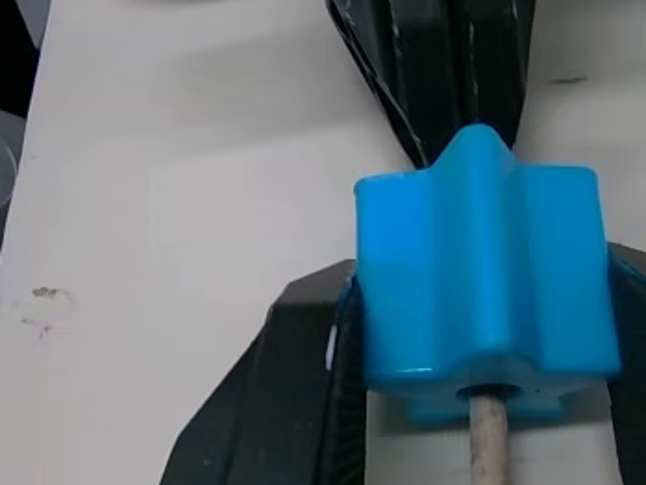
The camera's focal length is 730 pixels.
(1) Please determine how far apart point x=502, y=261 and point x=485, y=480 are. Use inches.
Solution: roughly 1.0 inches
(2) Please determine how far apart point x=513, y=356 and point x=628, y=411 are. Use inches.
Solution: roughly 0.7 inches
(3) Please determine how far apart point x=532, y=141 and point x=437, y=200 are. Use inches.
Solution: roughly 1.2 inches
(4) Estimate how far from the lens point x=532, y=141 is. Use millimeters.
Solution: roughly 111 millimeters
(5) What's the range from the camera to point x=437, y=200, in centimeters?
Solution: roughly 8.8 centimeters
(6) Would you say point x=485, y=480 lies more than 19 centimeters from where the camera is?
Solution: no
